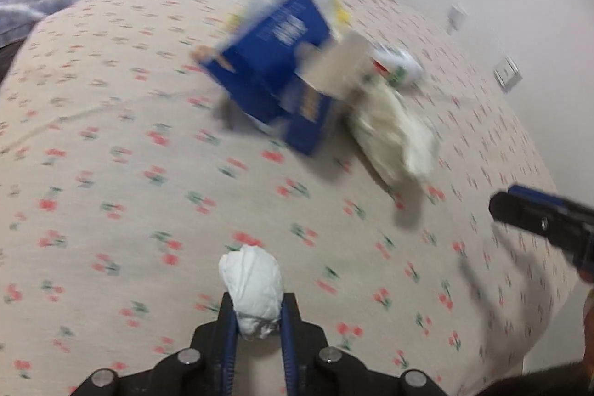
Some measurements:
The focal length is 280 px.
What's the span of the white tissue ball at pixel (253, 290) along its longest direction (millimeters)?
37mm
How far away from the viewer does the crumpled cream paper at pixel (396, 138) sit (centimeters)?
15.3cm
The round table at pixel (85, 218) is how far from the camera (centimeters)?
14.5cm
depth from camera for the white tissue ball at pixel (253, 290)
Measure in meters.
0.104m
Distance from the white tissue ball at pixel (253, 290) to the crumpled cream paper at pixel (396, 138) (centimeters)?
12.7cm
